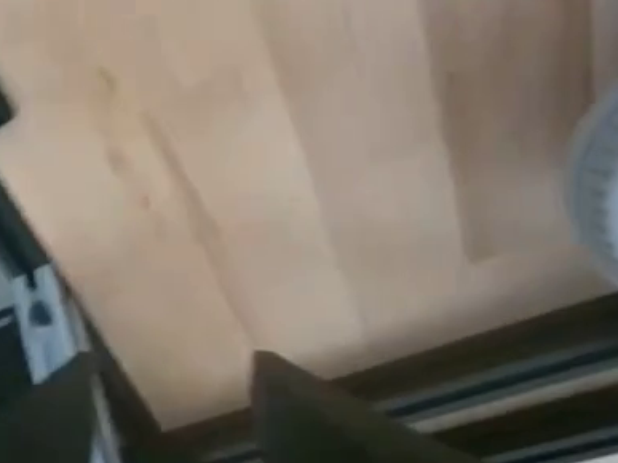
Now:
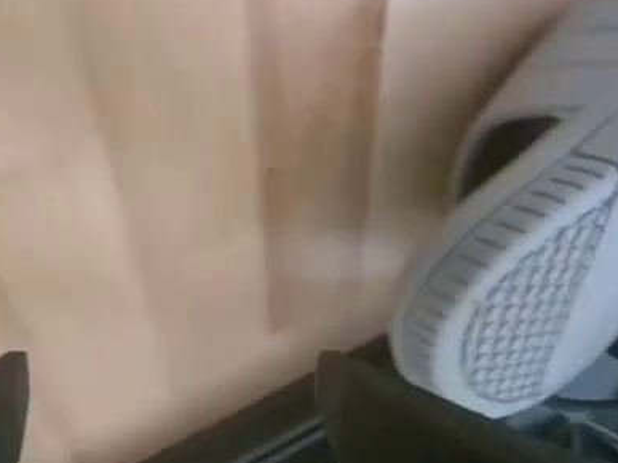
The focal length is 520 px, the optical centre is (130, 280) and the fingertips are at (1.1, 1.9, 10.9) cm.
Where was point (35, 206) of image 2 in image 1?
[218, 117]
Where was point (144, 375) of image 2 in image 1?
[331, 306]
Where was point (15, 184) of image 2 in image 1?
[201, 97]
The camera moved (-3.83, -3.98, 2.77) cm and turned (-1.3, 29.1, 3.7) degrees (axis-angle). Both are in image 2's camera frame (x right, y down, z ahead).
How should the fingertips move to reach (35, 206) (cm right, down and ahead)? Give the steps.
Match in image 1: (218, 117)
Lens distortion: small
With the camera's turn undone = (218, 117) rotated by (1.3, -29.1, -3.7) degrees = (-67, 98)
Parallax in y = 98 − 206 = -108 px
Pixels from centre = 98 − 280 = -182 px
Depth = (focal length × move down − pixels from centre × move ahead) ÷ parallax = (520 × (-3.98) − (-182) × 2.77) ÷ (-108) = (-2069.6 − (-504.14)) ÷ (-108) = -1565.46 ÷ (-108) = 14.5 cm
Right of the camera = (x − centre x) × depth ÷ focal length = (35 − 130) × 14.5 ÷ 520 = -2.6 cm
Down from the camera = (y − centre y) × depth ÷ focal length = (206 − 280) × 14.5 ÷ 520 = -2.1 cm
From the fingertips = (right, down, depth) − fingertips = (-2.6, -2.1, 14.5) − (1.1, 1.9, 10.9) = (-3.7, -4.0, 3.6) cm
Is that point where the fingertips would close? no
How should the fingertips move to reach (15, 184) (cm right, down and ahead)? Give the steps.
Match in image 1: (201, 97)
Lens distortion: small
With the camera's turn undone = (201, 97) rotated by (1.3, -29.1, -3.7) degrees = (-87, 75)
Parallax in y = 75 − 184 = -109 px
Pixels from centre = 75 − 280 = -205 px
Depth = (focal length × move down − pixels from centre × move ahead) ÷ parallax = (520 × (-3.98) − (-205) × 2.77) ÷ (-109) = (-2069.6 − (-567.85)) ÷ (-109) = -1501.75 ÷ (-109) = 13.8 cm
Right of the camera = (x − centre x) × depth ÷ focal length = (15 − 130) × 13.8 ÷ 520 = -3.1 cm
Down from the camera = (y − centre y) × depth ÷ focal length = (184 − 280) × 13.8 ÷ 520 = -2.5 cm
From the fingertips = (right, down, depth) − fingertips = (-3.1, -2.5, 13.8) − (1.1, 1.9, 10.9) = (-4.2, -4.4, 2.9) cm
Is that point where the fingertips would close? no
